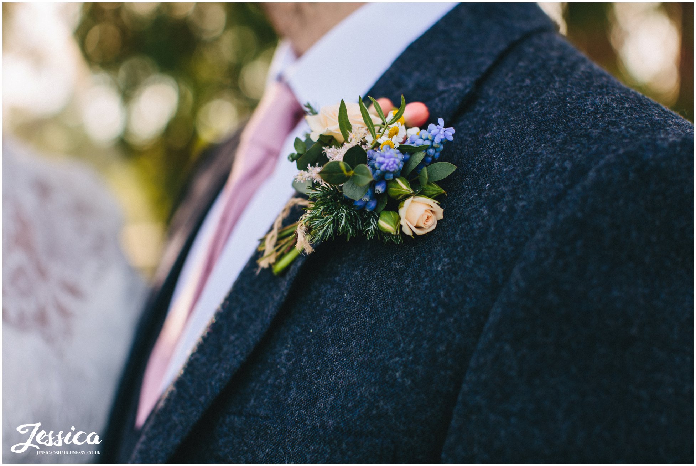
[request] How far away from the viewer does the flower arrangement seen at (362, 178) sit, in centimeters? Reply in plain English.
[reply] The flower arrangement seen at (362, 178) lies at roughly 21.0 centimeters from the camera.
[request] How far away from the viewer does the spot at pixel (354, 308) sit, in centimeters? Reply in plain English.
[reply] The spot at pixel (354, 308) lies at roughly 23.4 centimeters from the camera.
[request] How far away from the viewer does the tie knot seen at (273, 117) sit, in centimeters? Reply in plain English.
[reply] The tie knot seen at (273, 117) lies at roughly 33.2 centimeters from the camera.
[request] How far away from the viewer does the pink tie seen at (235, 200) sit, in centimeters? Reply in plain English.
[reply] The pink tie seen at (235, 200) lies at roughly 33.9 centimeters from the camera.
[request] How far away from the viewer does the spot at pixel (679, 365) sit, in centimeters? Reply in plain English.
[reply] The spot at pixel (679, 365) lies at roughly 18.3 centimeters from the camera.
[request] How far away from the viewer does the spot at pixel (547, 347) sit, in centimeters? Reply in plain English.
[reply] The spot at pixel (547, 347) lies at roughly 18.7 centimeters from the camera.
